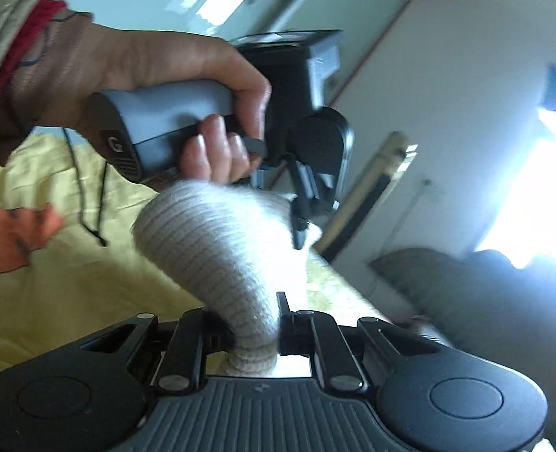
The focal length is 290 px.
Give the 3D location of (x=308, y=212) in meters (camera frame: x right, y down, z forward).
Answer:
(0.027, -0.012, 0.255)

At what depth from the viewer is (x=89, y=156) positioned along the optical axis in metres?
0.392

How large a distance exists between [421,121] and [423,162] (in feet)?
0.833

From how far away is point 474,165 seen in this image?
1375 millimetres

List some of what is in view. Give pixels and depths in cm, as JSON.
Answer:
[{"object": "grey handle", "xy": [154, 130], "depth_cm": 11.9}]

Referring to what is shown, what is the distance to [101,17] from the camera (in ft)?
1.655

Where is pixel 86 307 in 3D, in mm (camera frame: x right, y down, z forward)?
(-155, 66, 195)

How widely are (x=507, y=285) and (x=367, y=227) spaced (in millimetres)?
909

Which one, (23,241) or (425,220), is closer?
(23,241)

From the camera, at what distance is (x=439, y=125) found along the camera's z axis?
1.447m

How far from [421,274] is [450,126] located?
862mm

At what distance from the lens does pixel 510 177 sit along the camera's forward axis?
129.2 cm

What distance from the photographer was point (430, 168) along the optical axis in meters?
1.470

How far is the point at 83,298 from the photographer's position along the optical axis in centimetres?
20.0

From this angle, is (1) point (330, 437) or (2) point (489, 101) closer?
(1) point (330, 437)

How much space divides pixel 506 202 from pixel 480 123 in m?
0.478

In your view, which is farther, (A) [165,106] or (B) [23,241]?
(B) [23,241]

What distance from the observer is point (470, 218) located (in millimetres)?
1386
